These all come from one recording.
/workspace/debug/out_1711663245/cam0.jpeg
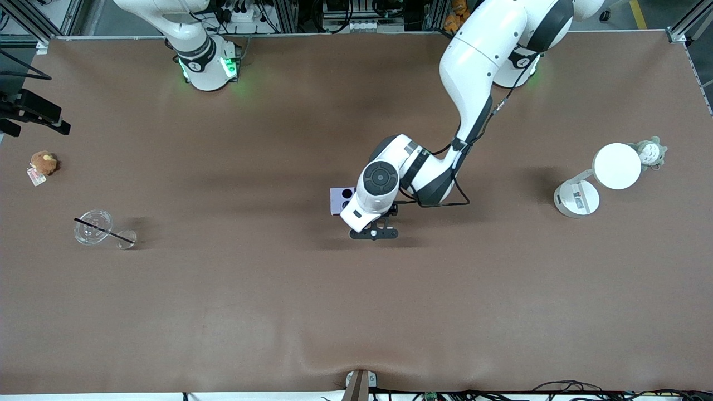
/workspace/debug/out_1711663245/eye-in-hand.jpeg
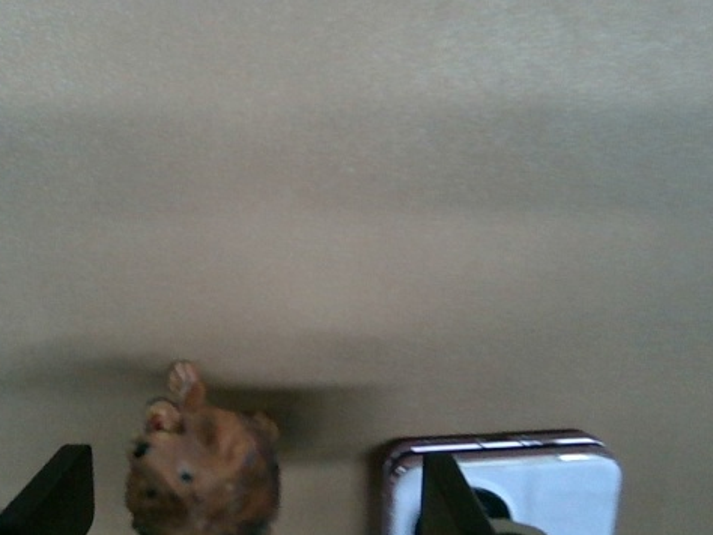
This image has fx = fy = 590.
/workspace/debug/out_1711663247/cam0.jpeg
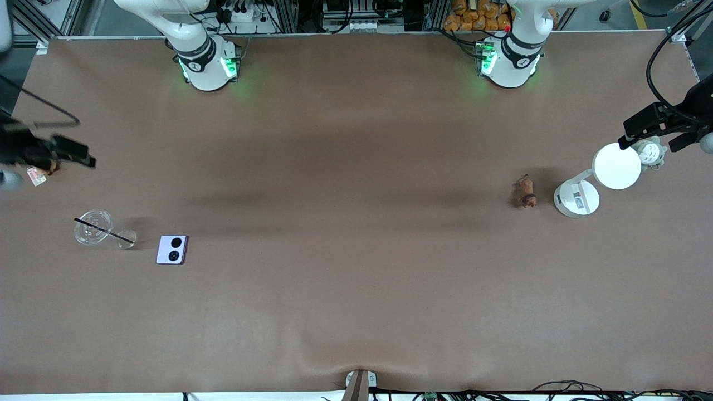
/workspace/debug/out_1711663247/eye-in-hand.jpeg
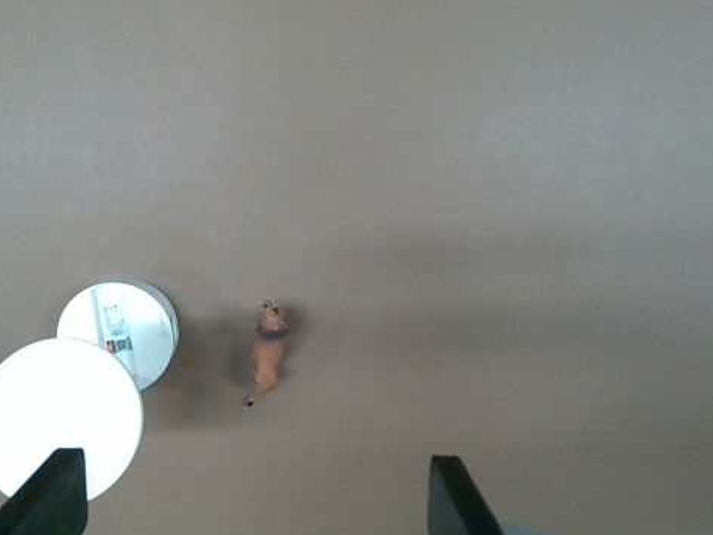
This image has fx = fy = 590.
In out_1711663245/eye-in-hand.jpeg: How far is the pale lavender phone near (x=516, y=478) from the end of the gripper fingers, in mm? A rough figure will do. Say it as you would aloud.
Seventy-eight millimetres
